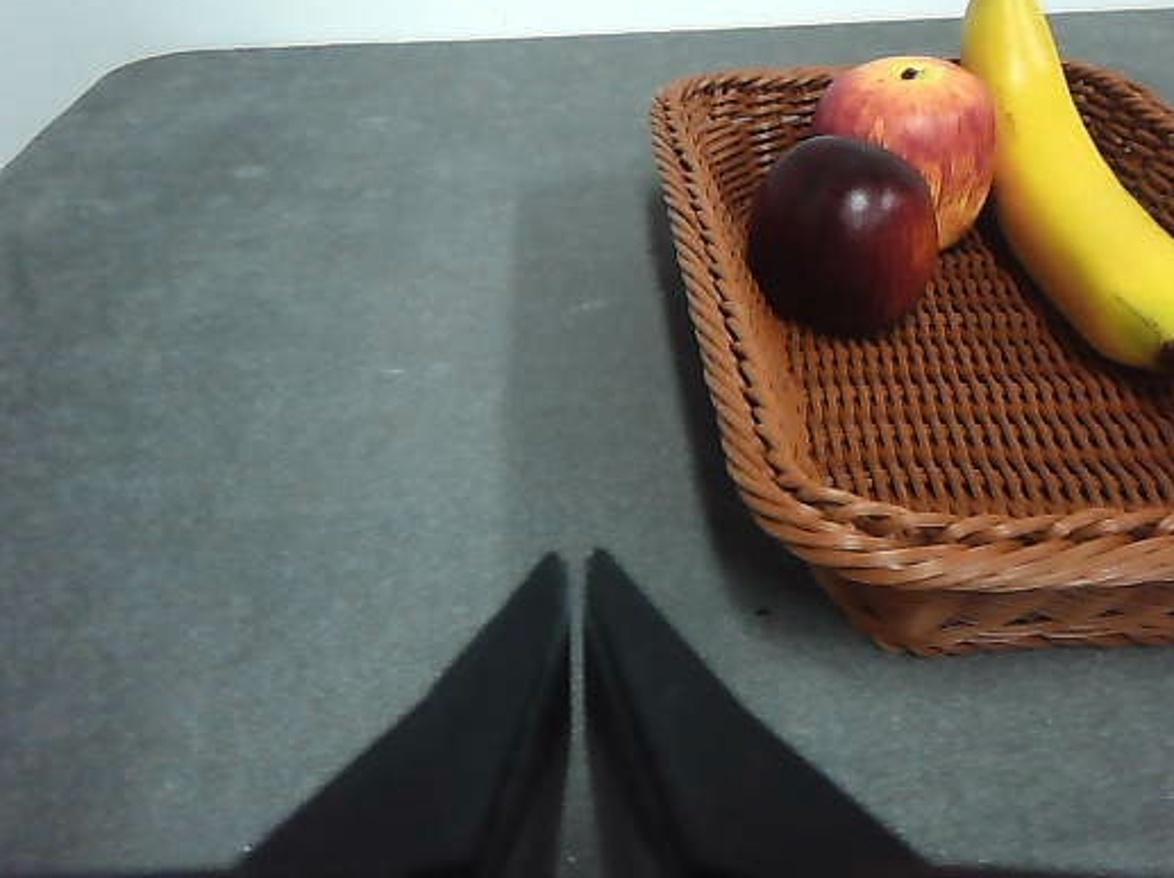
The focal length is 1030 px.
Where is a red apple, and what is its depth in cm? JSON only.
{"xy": [920, 107], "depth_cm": 36.5}
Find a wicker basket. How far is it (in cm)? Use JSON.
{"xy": [986, 486], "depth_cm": 29.3}
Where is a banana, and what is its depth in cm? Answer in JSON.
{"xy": [1093, 248], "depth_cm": 33.3}
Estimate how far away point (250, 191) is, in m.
0.501
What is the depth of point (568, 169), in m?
0.514
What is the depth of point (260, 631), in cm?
26.9
